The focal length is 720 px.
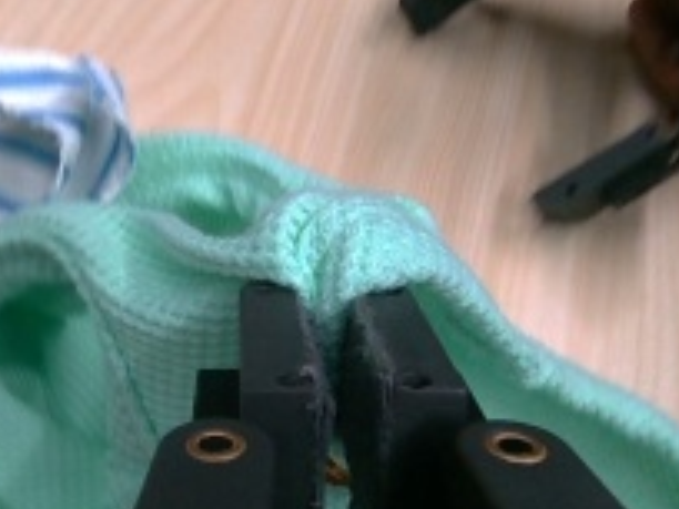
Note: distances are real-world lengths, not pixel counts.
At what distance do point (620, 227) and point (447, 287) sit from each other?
0.167 metres

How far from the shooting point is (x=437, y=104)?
0.270 metres

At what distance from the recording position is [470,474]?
2.71 inches

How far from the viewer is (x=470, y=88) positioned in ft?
0.918

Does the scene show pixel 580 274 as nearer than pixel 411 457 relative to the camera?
No

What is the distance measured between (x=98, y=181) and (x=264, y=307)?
0.347ft

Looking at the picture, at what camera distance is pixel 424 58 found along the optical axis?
28.4 cm

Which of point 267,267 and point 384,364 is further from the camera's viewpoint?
point 267,267

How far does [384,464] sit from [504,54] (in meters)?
0.247

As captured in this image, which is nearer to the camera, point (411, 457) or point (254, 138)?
point (411, 457)

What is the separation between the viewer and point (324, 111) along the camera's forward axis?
0.832ft

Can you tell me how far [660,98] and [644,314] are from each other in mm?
109

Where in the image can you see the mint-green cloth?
(101, 370)

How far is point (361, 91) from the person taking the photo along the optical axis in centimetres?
26.4

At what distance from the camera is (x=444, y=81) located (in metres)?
0.279

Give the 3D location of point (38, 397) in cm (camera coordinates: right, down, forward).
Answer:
(-7.1, 3.4, 16.0)

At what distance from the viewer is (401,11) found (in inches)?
11.67

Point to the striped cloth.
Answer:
[24,111]

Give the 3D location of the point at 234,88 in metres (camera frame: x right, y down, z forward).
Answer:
(-0.037, -0.057, 0.249)
